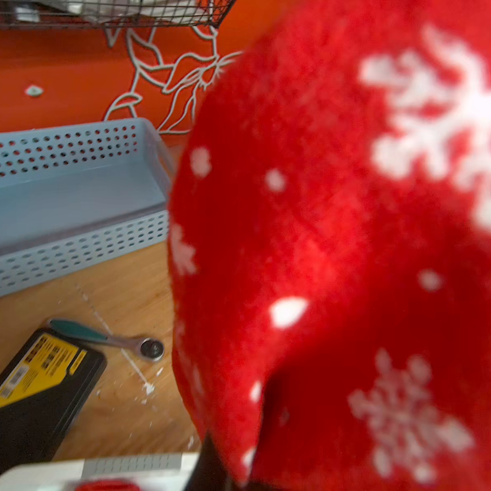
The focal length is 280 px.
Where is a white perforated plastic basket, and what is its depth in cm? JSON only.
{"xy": [56, 203], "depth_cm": 44.6}
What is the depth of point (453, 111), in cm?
4.5
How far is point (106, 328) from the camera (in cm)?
36.5
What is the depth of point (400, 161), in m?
0.047
